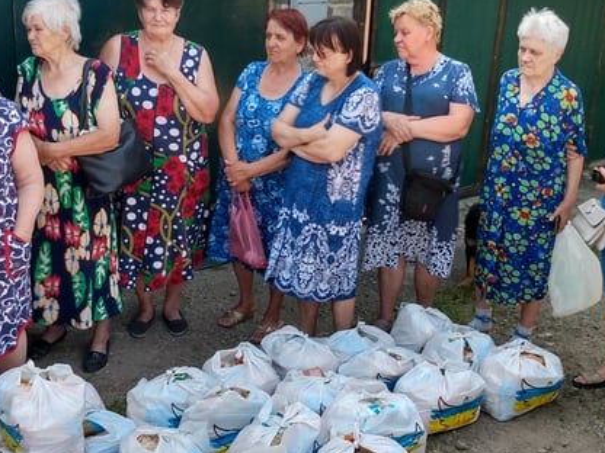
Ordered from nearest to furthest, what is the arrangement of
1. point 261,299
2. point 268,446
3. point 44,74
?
point 268,446 < point 44,74 < point 261,299

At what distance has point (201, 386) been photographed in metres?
3.88

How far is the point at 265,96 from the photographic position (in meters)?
4.53

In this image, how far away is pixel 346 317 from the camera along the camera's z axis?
15.4ft

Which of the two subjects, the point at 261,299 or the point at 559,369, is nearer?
the point at 559,369

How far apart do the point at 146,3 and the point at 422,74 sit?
4.26 ft

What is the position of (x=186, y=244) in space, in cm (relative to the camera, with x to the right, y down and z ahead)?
(-58, 9, 480)

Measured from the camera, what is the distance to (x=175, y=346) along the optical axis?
4.86 metres

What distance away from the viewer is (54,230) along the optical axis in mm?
4207

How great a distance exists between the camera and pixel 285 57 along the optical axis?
14.6 ft

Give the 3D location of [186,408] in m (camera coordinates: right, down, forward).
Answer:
(-0.46, 0.72, 3.80)

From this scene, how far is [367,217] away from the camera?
15.8 ft

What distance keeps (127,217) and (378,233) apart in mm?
1220

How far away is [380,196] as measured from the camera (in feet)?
15.2

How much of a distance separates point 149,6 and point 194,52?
1.05 ft

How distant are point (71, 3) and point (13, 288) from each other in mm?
1233

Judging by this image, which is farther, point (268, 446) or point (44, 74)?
point (44, 74)

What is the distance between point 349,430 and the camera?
11.8ft

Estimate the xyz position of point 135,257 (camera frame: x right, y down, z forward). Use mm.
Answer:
(-804, 152, 4659)

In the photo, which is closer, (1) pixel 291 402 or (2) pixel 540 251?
(1) pixel 291 402

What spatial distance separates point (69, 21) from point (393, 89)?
150 cm

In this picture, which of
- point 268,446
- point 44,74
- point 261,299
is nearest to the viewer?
point 268,446

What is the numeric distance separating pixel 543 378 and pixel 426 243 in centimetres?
93
